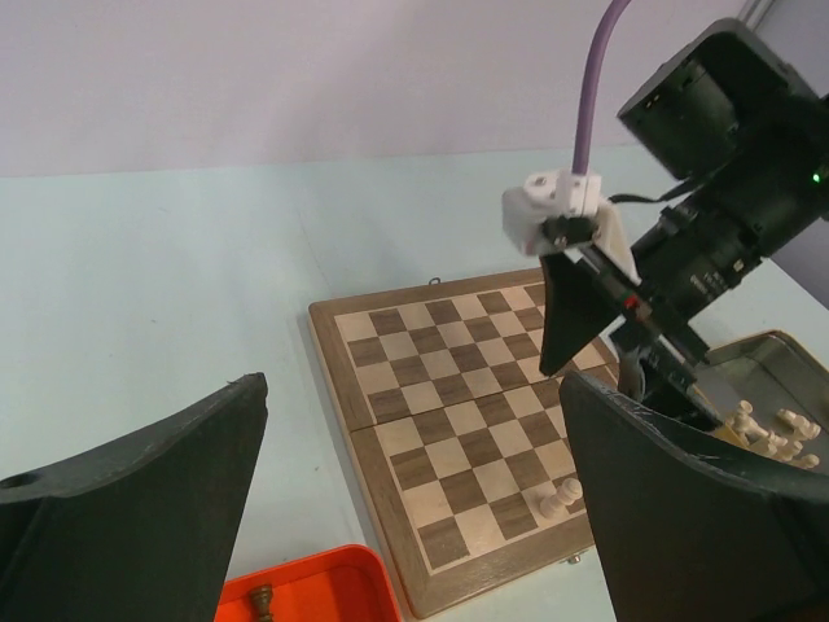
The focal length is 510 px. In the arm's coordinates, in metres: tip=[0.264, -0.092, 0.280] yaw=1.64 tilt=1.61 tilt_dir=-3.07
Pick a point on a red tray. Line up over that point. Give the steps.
Red tray: at (341, 583)
Where the gripper would land: (343, 596)
Offset right in the image ≈ -0.001 m
Offset up in the image ≈ 0.008 m
Image right, in the arm's axes = (cos(yaw), sin(yaw)) = (cos(1.64), sin(1.64)) = (-0.069, 0.998)
Image up, in the arm's axes = (-sin(yaw), cos(yaw)) = (-0.998, -0.069)
Move = offset right × image right + offset up × image up = -0.001 × (-0.069, 0.998) + 0.008 × (-0.998, -0.069) = (-0.008, -0.002) m
Goal = tip + move = (0.264, -0.092) + (-0.008, -0.002) = (0.256, -0.094) m
Distance to move = √((-0.008)² + (-0.002)²) = 0.008 m
Lined up before the move (within 0.02 m)? 0.008 < 0.02, so yes
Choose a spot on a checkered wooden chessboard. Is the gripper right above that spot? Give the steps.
Checkered wooden chessboard: at (454, 421)
Where the gripper would land: (343, 596)
Offset right in the image ≈ 0.082 m
Offset up in the image ≈ 0.135 m
Image right, in the arm's axes = (cos(yaw), sin(yaw)) = (cos(1.64), sin(1.64)) = (-0.069, 0.998)
Image up, in the arm's axes = (-sin(yaw), cos(yaw)) = (-0.998, -0.069)
Move = offset right × image right + offset up × image up = 0.082 × (-0.069, 0.998) + 0.135 × (-0.998, -0.069) = (-0.140, 0.073) m
Goal = tip + move = (0.264, -0.092) + (-0.140, 0.073) = (0.124, -0.019) m
Distance to move = √((-0.140)² + 0.073²) = 0.158 m
Lined up (within 0.02 m)? 0.158 ≥ 0.02, so no
